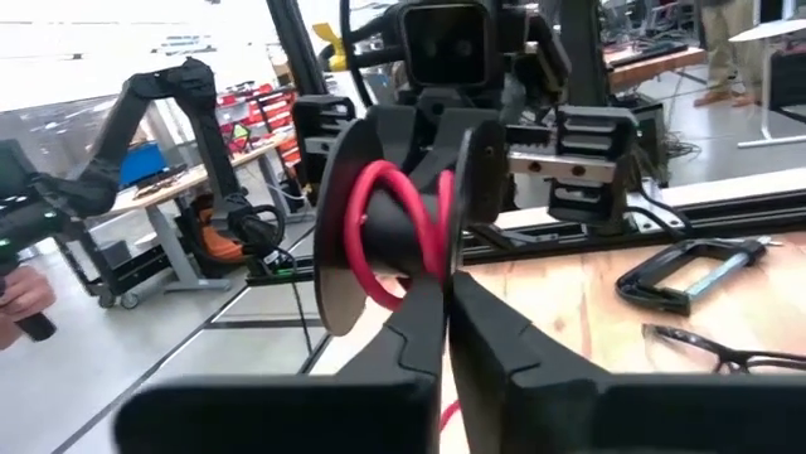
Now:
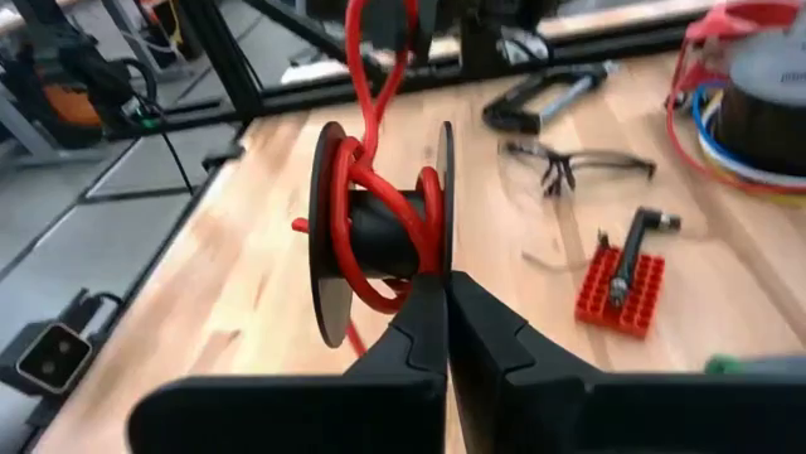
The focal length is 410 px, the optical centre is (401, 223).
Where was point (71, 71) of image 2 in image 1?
[233, 228]
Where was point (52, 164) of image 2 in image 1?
[191, 290]
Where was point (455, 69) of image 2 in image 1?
[579, 238]
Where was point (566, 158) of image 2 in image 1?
[741, 356]
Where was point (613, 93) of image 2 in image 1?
[781, 274]
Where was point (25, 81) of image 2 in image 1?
[191, 222]
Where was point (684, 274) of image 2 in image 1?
out of view
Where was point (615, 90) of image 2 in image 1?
[781, 269]
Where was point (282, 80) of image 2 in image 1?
hidden
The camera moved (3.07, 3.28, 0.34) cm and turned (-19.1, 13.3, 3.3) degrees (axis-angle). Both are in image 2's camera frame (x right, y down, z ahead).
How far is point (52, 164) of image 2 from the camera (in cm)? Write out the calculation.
Match in image 1: (191, 290)
Lens distortion: small
With the camera's turn undone = (191, 290) rotated by (19.1, -13.3, -3.3) degrees = (54, 168)
Parallax in y = 168 - 164 = 4 px, too small to triangulate
Depth by eye ≈ 268.9 cm
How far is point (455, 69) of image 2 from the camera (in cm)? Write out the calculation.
Match in image 1: (579, 238)
Lens distortion: small
With the camera's turn undone = (579, 238) rotated by (19.1, -13.3, -3.3) degrees = (476, 93)
Parallax in y = 93 - 69 = 24 px
Pixels from centre = 93 - 223 = -130 px
Depth = (focal length * move down - pixels from centre * move ahead) / parallax = (410 * 3.28 - (-130) * 0.34) / 24 = (1344.8 - (-44.2)) / 24 = 1389 / 24 = 57.9 cm
